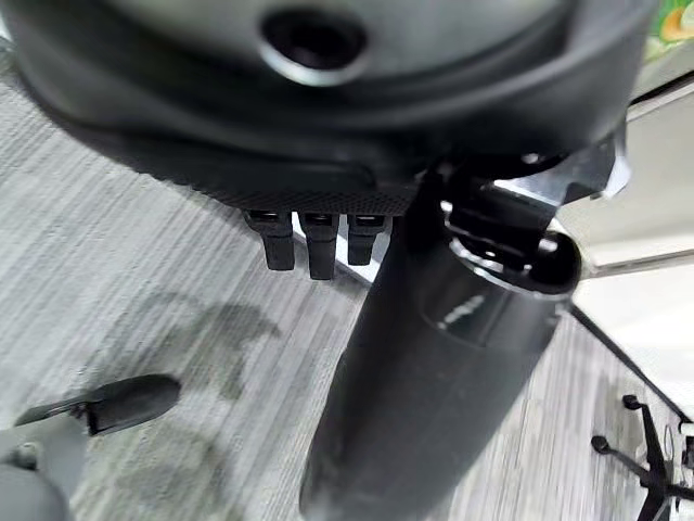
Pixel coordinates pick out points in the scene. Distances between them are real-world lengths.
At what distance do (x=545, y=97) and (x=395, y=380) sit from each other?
65 mm

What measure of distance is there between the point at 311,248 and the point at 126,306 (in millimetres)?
512

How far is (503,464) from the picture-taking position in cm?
93.8

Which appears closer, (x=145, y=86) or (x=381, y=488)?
(x=145, y=86)

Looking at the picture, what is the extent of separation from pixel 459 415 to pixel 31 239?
662 mm

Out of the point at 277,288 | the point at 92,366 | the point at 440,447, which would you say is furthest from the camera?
the point at 277,288

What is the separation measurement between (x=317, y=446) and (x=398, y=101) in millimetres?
107

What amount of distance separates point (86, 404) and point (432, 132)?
0.61 metres

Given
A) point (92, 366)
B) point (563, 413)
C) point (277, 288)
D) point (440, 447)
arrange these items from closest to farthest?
1. point (440, 447)
2. point (92, 366)
3. point (277, 288)
4. point (563, 413)

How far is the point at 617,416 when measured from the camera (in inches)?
49.69

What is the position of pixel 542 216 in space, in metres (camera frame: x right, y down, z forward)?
(0.037, -0.012, 0.068)

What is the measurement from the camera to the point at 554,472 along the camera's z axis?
1.02m

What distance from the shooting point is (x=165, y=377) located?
1.723 ft

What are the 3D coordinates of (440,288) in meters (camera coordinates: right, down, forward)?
(0.017, 0.003, 0.069)

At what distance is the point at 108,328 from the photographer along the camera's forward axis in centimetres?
51.5

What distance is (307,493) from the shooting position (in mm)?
121

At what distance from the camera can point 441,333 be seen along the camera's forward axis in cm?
7.1

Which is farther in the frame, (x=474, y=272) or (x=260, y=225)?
(x=260, y=225)

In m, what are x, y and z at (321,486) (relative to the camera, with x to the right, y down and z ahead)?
(-0.013, 0.070, 0.108)

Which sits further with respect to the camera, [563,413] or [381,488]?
[563,413]

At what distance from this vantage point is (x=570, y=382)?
1164 millimetres

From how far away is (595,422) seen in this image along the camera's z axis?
1.18 m

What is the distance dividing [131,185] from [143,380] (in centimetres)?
32.7
